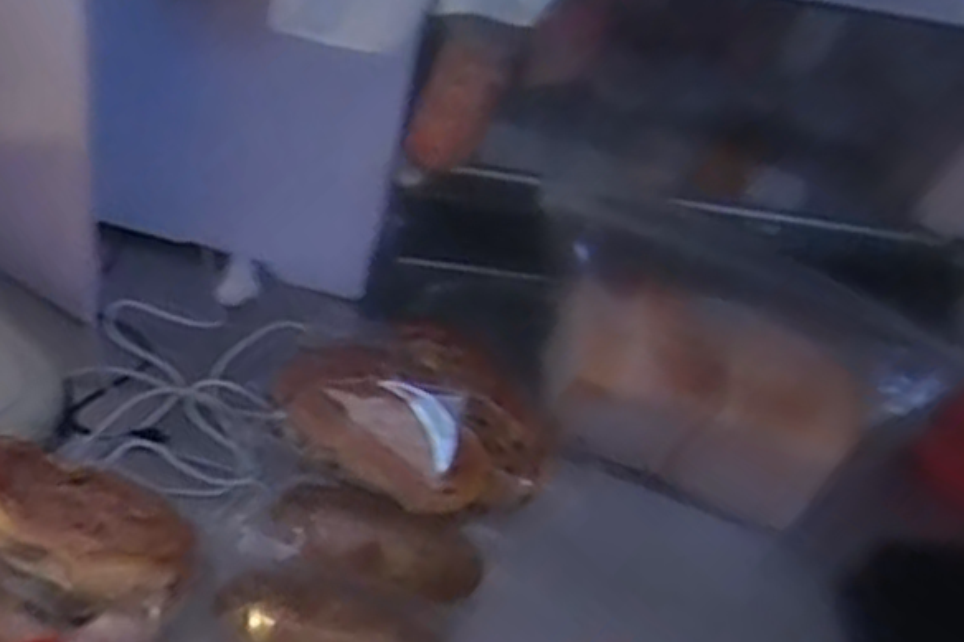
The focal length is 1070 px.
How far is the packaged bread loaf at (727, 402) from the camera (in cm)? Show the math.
Edges: (553, 329), (849, 457)
Physical size ≈ 23.9 cm
Size in pixels = √((849 − 553)² + (457 − 329)²) = 322 px
Distance = focal length × physical size ÷ size in pixels = 1070 × 23.9 ÷ 322 = 79.4 cm
